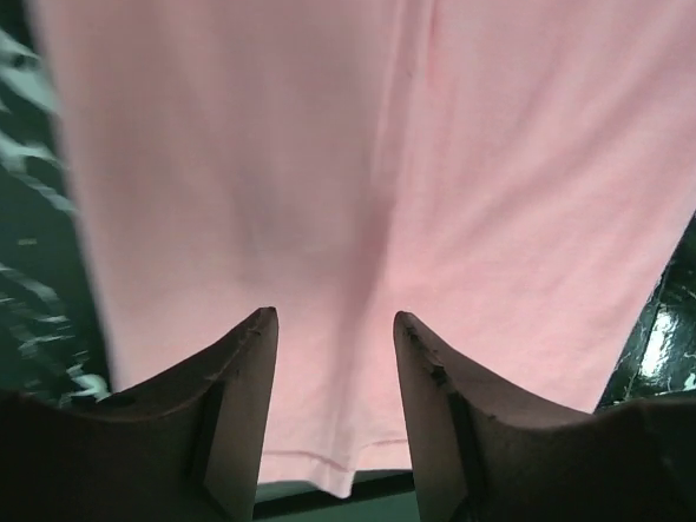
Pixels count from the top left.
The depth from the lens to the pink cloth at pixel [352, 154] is 15.2 centimeters.
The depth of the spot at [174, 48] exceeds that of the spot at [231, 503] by 3.5 centimeters.
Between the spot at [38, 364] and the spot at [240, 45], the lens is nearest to the spot at [240, 45].
